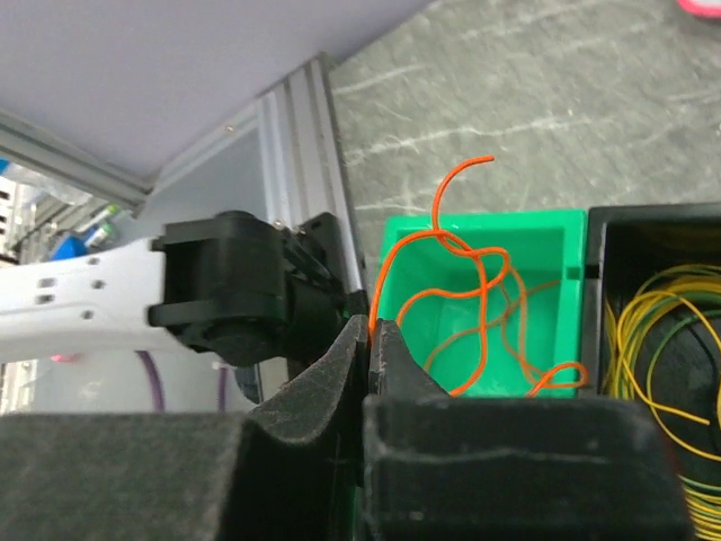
Question: Range to the green plastic bin at pixel (540,242)?
Answer: 11 inches

Question: How much more distant from the viewpoint is point (616,391) than point (671,488)?
Answer: 9 inches

Question: How much farther into the scene does the adjoining black bin at pixel (697,219) lie than point (441,466)?
Answer: 7 inches

Question: what depth is point (123,178) at
Answer: 24 inches

Question: How far away from the viewer does point (336,241) sit?
Answer: 17 inches

